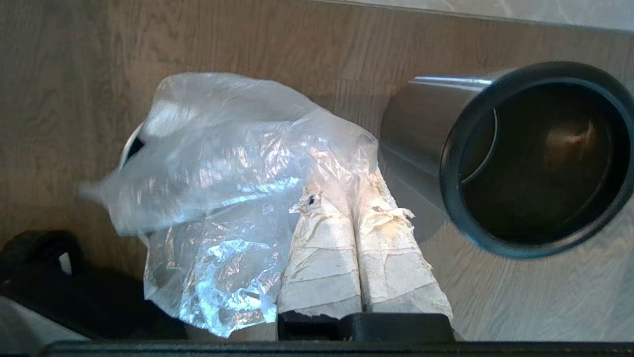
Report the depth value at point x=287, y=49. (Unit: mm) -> 587 mm
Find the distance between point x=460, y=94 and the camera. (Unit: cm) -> 35.0 cm
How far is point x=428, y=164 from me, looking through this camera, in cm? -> 37.3 cm
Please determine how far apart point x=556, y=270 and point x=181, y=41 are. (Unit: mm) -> 925 mm
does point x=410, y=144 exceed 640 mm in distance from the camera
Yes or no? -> No
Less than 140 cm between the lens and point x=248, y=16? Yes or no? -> Yes
